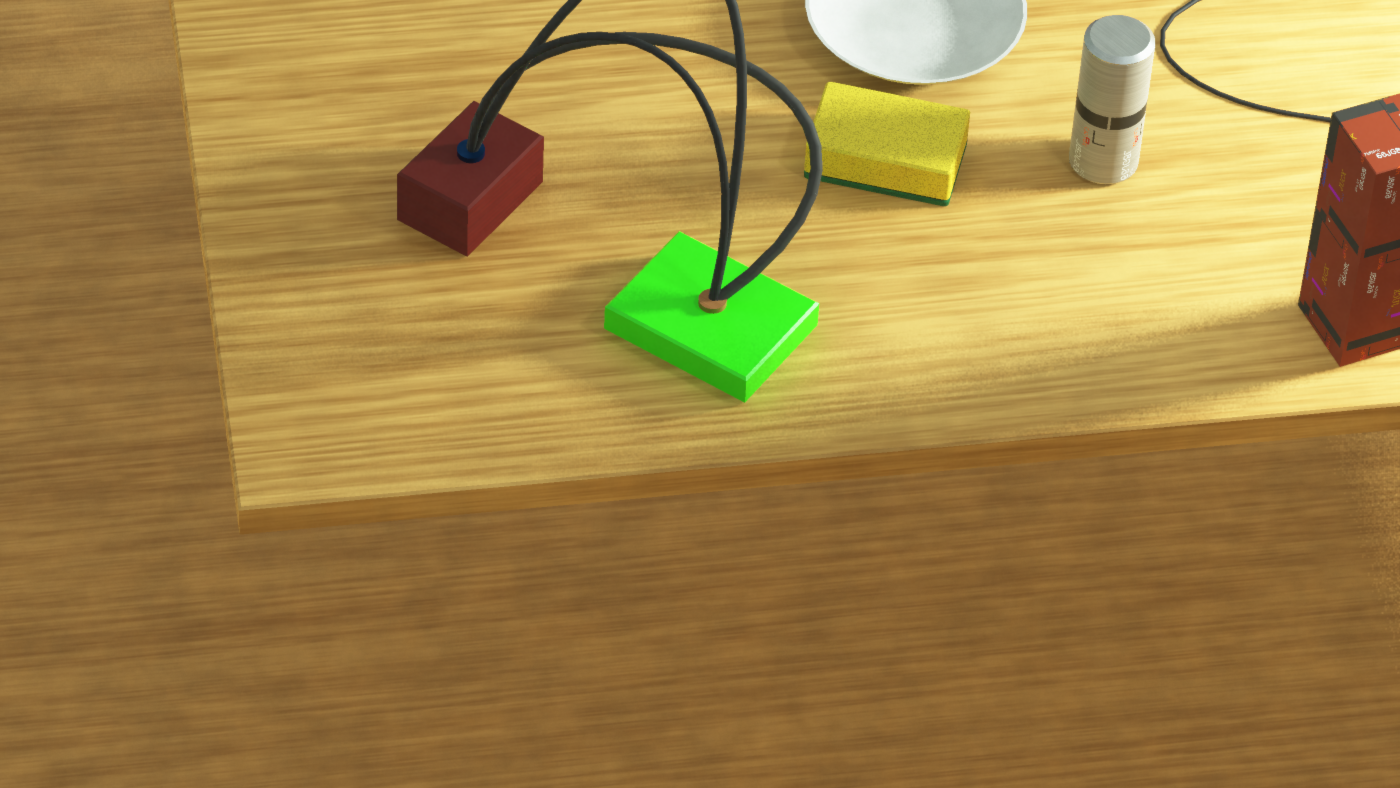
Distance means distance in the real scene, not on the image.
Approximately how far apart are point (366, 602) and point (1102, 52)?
0.982 metres

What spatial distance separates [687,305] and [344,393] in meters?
0.260

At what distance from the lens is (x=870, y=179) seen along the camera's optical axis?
13.567ft

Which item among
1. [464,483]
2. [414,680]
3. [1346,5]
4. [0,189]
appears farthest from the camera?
[0,189]

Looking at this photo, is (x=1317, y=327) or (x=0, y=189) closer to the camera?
(x=1317, y=327)

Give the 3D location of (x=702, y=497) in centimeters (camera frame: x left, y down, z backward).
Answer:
(-0.2, 9.1, -482.3)

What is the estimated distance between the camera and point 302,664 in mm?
4676

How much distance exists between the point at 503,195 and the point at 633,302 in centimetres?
14.2

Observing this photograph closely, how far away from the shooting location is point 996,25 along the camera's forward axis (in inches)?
167.60

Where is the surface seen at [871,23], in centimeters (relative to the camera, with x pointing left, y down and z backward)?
(-13.3, -28.8, -426.4)

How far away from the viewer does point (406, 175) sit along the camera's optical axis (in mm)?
4064

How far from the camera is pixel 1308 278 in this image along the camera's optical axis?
159.51 inches

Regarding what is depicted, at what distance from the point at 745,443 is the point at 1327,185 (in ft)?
1.512

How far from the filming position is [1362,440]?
4.902 meters

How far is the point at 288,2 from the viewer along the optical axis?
425.9 cm

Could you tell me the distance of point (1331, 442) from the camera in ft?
16.071

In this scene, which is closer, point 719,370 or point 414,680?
point 719,370

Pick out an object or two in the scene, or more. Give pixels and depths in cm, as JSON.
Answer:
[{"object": "can", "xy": [1111, 99], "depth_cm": 409.0}]
